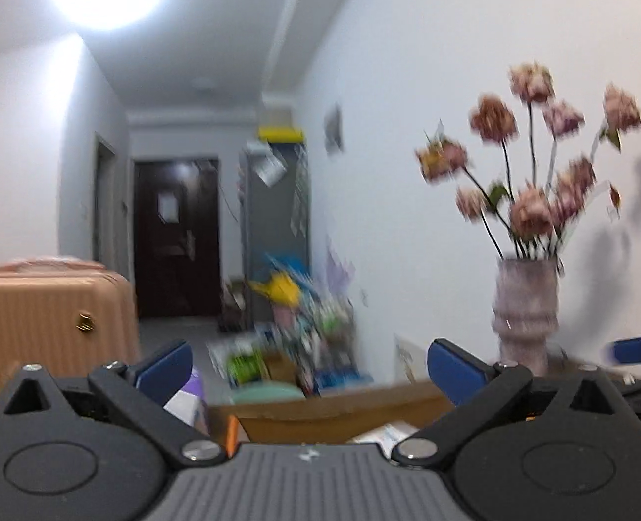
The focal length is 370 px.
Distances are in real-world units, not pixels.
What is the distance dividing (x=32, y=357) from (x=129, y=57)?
329.3cm

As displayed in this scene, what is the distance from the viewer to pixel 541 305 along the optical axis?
0.572 meters

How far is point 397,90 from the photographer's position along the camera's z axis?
4.919 ft

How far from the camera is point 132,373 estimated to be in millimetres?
99

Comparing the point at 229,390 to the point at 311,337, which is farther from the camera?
the point at 229,390

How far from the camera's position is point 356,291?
2110mm

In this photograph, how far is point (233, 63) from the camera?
3.100 meters

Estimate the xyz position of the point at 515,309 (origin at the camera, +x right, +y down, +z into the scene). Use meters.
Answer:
(0.350, 0.089, 0.597)

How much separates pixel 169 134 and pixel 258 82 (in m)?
1.529

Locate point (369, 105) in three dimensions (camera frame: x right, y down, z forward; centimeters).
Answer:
(25.9, -80.1, 178.6)

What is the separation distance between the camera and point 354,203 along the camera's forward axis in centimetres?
211.3

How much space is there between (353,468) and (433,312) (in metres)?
1.361

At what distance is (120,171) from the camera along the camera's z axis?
3.856 meters

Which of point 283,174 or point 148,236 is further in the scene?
point 148,236

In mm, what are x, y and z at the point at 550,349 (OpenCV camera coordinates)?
(531, 207, 719)

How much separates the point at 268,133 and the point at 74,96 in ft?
5.738

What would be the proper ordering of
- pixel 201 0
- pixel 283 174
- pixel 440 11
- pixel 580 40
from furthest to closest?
pixel 283 174 > pixel 201 0 > pixel 440 11 > pixel 580 40

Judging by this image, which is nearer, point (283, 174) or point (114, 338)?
point (114, 338)

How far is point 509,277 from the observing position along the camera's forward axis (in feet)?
1.997

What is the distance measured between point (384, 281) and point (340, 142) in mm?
1006

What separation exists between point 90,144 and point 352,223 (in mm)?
2480

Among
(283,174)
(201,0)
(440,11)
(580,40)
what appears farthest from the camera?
(283,174)

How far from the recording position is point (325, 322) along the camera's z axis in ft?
6.713
